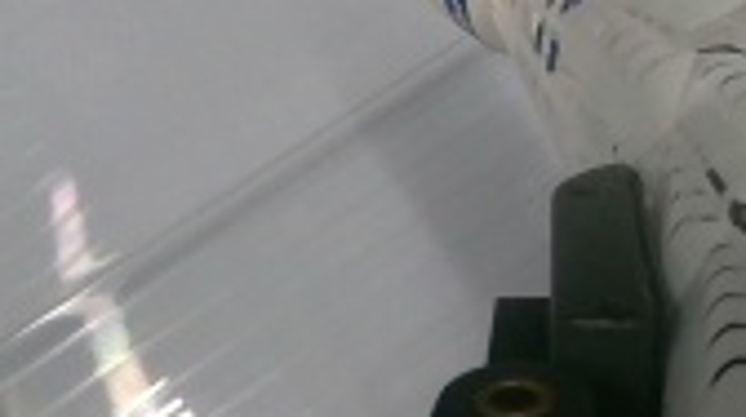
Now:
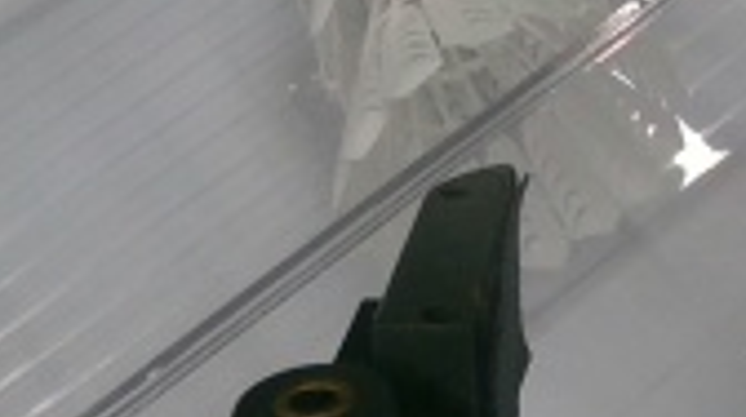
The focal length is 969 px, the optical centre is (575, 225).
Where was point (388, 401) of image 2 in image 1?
on the gripper
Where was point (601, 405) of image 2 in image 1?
out of view
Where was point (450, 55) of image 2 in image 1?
moved
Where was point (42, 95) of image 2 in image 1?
[237, 339]
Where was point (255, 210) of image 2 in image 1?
out of view
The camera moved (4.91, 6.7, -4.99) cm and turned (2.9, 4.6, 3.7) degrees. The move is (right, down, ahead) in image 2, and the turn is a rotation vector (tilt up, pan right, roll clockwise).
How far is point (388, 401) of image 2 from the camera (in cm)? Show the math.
Match in image 1: it moves with the camera, so can't triangulate
Depth: about 7.3 cm
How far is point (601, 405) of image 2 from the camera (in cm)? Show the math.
Match in image 1: out of view, so can't triangulate
Depth: about 18.5 cm
